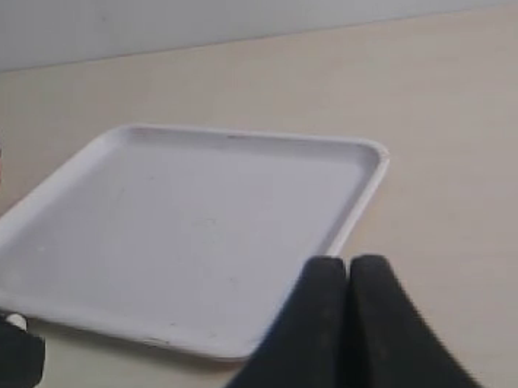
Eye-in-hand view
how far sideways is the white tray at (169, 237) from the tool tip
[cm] left: 11.0 cm
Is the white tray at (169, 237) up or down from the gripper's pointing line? down
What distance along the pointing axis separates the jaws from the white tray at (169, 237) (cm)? 31.5 cm
